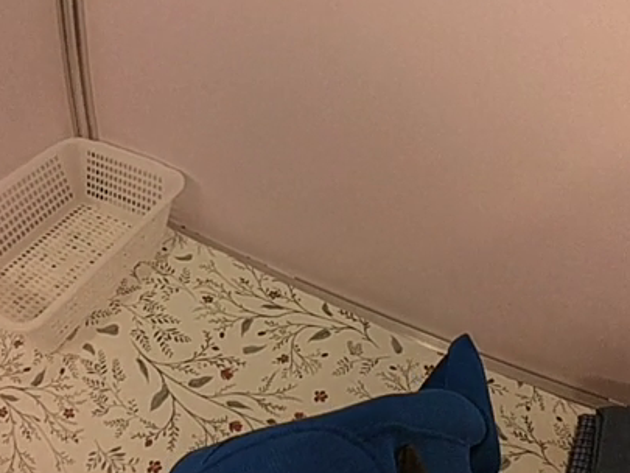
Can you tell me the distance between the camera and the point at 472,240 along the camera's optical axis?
593 mm

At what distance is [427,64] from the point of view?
0.501 m

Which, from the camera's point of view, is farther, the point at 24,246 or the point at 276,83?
the point at 24,246

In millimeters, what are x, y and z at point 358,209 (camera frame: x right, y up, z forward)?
(53, 33, 649)

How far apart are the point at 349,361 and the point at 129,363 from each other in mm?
278

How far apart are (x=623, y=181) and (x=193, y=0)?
20.88 inches

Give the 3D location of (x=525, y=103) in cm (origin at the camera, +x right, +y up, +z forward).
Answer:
(20.2, 12.8, 47.3)

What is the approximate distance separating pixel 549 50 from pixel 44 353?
683 mm

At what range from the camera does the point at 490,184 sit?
0.541 metres

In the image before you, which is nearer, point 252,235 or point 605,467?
point 605,467

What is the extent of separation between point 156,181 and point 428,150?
1.395 ft

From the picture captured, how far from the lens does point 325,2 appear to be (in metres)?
0.515

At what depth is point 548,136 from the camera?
479mm

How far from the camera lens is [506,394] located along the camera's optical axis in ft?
2.052

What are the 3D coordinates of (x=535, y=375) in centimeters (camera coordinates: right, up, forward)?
(28.9, -19.0, 64.8)

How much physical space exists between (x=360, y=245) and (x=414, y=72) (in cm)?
24.9

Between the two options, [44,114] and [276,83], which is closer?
[276,83]

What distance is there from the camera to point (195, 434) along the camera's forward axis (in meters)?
0.568

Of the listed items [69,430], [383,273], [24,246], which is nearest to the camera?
[69,430]

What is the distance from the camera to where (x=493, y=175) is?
20.99 inches

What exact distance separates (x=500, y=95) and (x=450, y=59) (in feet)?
0.198

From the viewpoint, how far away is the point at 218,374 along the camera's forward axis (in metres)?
0.633

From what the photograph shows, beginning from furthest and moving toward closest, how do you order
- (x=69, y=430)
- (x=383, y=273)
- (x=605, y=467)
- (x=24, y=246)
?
1. (x=24, y=246)
2. (x=383, y=273)
3. (x=69, y=430)
4. (x=605, y=467)
